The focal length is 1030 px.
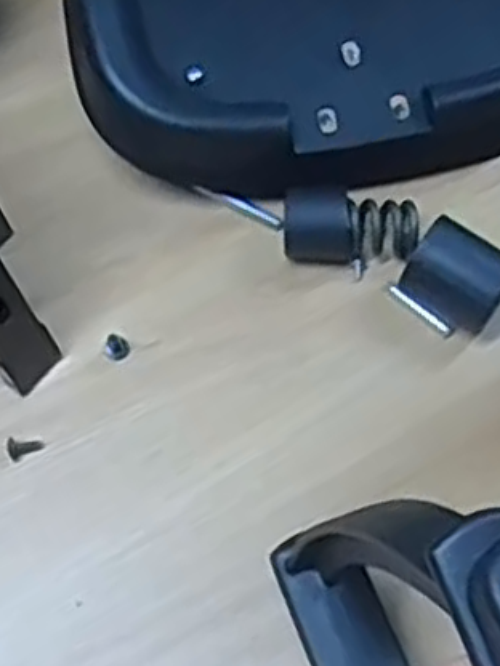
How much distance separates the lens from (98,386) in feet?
2.232

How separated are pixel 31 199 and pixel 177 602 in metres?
0.307

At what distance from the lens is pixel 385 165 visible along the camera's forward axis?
0.725 metres

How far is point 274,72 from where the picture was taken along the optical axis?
72.2 cm

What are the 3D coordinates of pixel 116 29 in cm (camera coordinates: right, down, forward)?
(-9.2, -21.0, 70.1)

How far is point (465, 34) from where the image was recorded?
73.5cm

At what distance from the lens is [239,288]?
719mm

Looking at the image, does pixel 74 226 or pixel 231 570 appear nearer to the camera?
pixel 231 570

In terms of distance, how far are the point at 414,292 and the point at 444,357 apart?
4.9cm

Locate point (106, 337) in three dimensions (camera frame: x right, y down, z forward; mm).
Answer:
(-95, 2, 685)

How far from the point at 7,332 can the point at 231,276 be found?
6.55 inches

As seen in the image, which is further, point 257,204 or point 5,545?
point 257,204

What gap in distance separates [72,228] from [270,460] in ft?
0.724

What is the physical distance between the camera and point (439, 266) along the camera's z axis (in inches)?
26.11

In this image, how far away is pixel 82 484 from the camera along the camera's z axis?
2.136 ft

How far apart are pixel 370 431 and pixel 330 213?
0.146m

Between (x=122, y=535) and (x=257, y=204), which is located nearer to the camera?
(x=122, y=535)

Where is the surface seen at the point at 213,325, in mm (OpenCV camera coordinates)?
(-25, -5, 705)

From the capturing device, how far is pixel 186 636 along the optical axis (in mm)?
615

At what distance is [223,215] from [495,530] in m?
0.425

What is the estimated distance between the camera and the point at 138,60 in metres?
0.703
